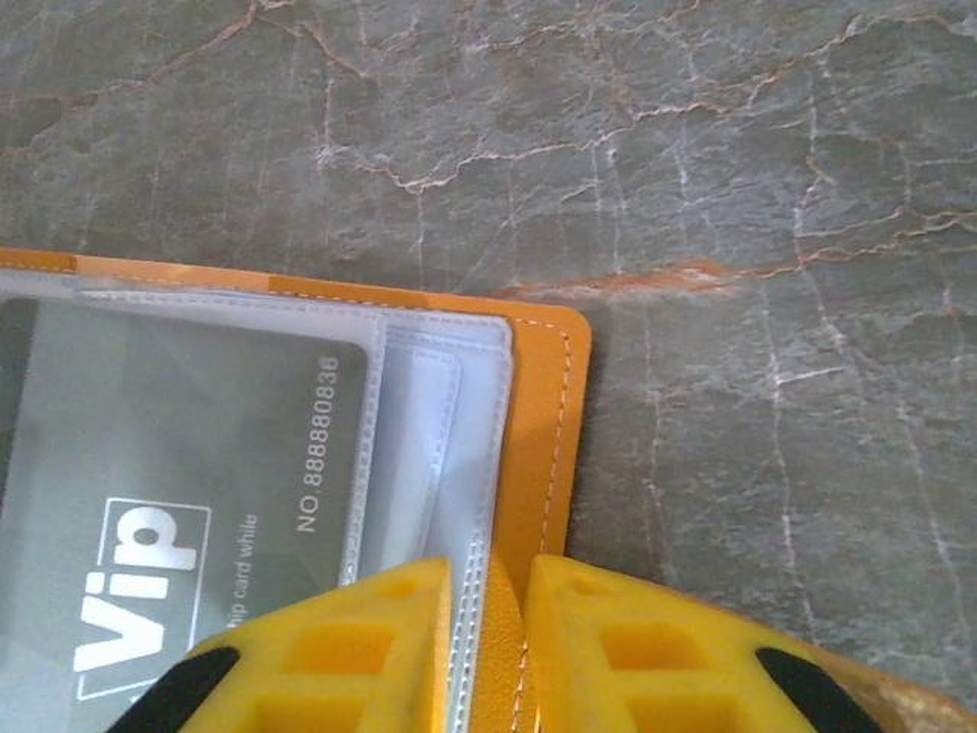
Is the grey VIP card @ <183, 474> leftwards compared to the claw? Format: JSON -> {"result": true}
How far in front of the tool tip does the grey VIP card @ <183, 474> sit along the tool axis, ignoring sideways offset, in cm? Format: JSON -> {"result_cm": 0.7}
